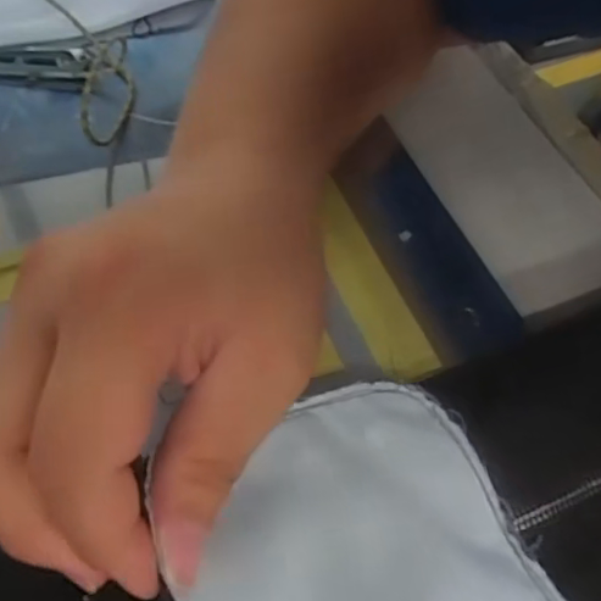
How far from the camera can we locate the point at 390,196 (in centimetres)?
34.0

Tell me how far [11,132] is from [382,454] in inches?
9.55

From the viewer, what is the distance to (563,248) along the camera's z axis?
36.2cm

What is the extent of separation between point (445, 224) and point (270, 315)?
18.5 cm

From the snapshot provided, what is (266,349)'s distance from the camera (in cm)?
18.7

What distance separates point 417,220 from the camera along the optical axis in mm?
341

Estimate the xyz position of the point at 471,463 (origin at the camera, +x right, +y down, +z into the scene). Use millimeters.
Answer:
(56, 54, 257)

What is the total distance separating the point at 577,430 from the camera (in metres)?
0.30

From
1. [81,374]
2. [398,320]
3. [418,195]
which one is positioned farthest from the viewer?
[418,195]

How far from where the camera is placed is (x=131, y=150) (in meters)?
0.33

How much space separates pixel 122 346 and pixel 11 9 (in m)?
0.31

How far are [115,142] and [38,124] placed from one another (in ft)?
0.15

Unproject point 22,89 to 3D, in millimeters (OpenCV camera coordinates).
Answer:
(-154, -117, 345)

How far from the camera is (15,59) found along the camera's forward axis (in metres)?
0.35

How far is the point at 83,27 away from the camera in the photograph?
364mm

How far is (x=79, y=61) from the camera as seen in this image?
34.9cm

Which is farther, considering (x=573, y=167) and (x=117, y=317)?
(x=573, y=167)

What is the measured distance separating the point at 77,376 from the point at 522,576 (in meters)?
0.17

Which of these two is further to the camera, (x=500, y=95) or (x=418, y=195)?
(x=500, y=95)

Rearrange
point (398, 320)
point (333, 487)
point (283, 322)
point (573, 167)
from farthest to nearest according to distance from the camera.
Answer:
point (573, 167)
point (398, 320)
point (333, 487)
point (283, 322)

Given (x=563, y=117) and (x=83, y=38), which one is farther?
(x=563, y=117)

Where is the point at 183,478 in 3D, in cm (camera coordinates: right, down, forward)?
(-3.2, 4.6, 18.2)

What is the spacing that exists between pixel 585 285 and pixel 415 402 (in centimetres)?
14.0
